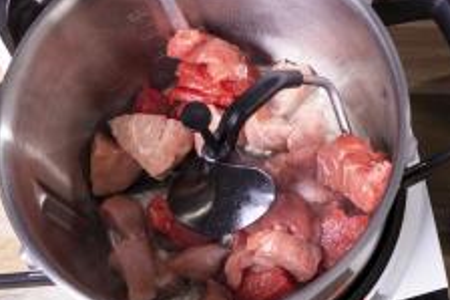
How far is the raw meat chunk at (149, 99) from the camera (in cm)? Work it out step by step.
Opposite edges: (132, 104), (170, 104)
Real size ~ 3.7 cm
Size in pixels = 170 - 132 = 38 px
Focal length ~ 1050 px
Distance from the camera = focal length * real size / size in pixels = 1050 * 3.7 / 38 = 102.2 cm
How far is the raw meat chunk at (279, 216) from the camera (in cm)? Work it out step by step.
Opposite edges: (245, 229), (317, 232)
Real size ~ 6.5 cm
Size in pixels = sqrt((317 - 245)**2 + (232 - 229)**2) = 72 px
Distance from the camera = focal length * real size / size in pixels = 1050 * 6.5 / 72 = 94.8 cm
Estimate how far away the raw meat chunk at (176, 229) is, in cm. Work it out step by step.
Opposite edges: (152, 196), (198, 245)
Real size ~ 6.3 cm
Size in pixels = sqrt((198 - 152)**2 + (245 - 196)**2) = 67 px
Distance from the camera = focal length * real size / size in pixels = 1050 * 6.3 / 67 = 98.7 cm
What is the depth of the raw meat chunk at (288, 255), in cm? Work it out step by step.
Opposite edges: (247, 238), (319, 267)
Real size ~ 7.0 cm
Size in pixels = sqrt((319 - 247)**2 + (267 - 238)**2) = 78 px
Distance from the camera = focal length * real size / size in pixels = 1050 * 7.0 / 78 = 94.2 cm
